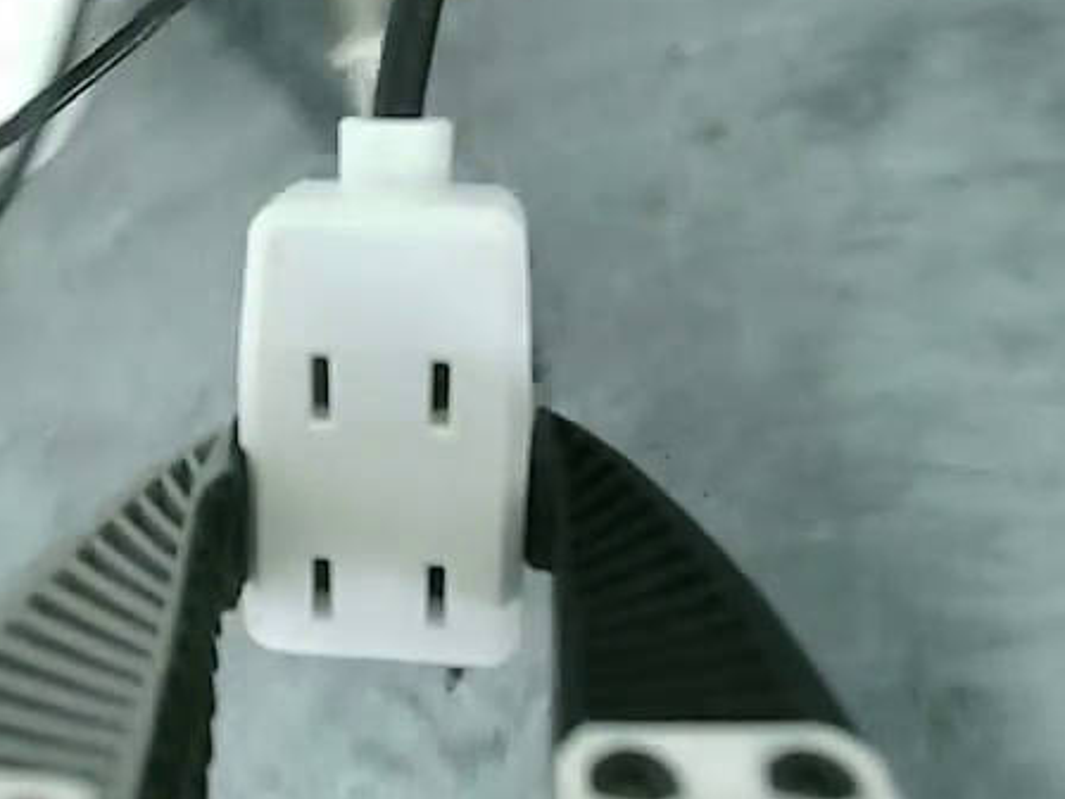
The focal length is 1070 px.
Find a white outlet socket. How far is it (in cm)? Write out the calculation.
Location: (388, 424)
Opposite edges: (386, 122), (386, 657)
Size in the image = 657 - 122 = 535 px
Physical size ≈ 6.1 cm
Distance = focal length × physical size / size in the image = 1070 × 6.1 / 535 = 12.2 cm
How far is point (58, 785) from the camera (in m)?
0.073
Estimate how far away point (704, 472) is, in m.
0.247
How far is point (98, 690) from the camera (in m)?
0.085
